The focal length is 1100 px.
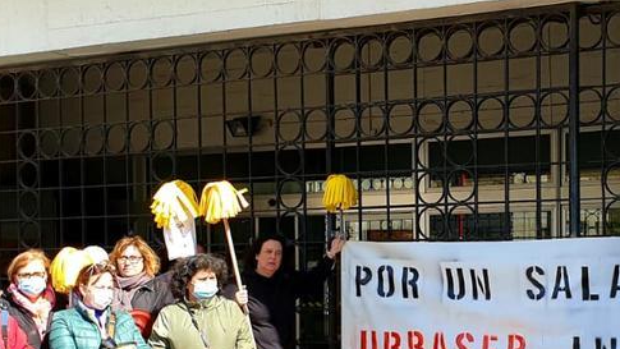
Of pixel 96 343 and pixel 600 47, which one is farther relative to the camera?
pixel 600 47

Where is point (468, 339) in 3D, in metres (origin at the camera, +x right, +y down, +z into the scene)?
(1.05, 1.09, 7.18)

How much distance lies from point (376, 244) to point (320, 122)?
4962 mm

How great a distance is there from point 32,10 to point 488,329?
462cm

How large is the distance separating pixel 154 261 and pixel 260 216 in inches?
178

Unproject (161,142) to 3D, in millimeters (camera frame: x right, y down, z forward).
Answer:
(-1682, -353, 13143)

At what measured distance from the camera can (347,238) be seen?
26.0 ft

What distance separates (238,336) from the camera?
6.67 meters

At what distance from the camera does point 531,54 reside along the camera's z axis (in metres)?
7.02

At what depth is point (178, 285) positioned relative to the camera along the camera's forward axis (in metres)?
6.73

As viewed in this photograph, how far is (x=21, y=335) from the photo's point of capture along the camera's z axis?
6.01 meters

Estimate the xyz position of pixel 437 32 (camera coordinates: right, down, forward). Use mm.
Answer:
(906, -1001, 7817)

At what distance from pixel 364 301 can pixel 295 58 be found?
4136mm

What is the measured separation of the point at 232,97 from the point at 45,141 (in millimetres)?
3051

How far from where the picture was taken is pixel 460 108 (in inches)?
435

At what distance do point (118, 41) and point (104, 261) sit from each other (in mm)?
2903

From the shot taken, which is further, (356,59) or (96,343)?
(356,59)

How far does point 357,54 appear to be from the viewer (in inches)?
318

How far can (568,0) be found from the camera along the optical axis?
708cm

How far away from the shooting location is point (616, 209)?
10221 millimetres
